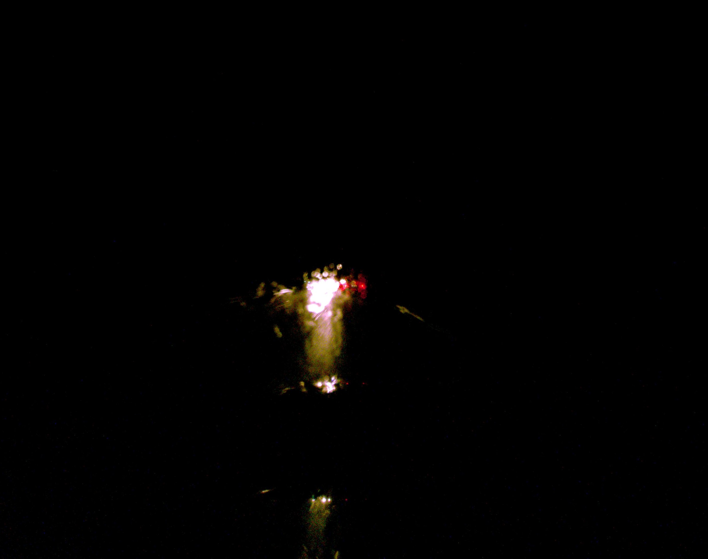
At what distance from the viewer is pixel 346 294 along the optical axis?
2337cm

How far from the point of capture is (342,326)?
27.8 feet

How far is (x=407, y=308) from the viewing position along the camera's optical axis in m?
12.2

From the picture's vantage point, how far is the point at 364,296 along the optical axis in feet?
76.2

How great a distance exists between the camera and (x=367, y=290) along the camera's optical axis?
2351 centimetres

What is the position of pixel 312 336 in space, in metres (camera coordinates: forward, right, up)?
(6.91, -1.22, -1.52)

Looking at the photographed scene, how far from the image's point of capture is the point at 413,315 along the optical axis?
9921 mm

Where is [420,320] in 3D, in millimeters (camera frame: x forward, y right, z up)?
(9152, 2130, -1453)

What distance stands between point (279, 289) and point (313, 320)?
32105 millimetres

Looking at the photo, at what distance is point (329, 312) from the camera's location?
1214 cm

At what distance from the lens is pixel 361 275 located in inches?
920

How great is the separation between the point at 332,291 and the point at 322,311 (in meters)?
20.2

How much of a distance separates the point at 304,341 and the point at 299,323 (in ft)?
9.42

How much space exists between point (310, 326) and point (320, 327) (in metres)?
0.53

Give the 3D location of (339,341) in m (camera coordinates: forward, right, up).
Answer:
(6.62, -0.47, -1.57)

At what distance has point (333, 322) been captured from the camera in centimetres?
919
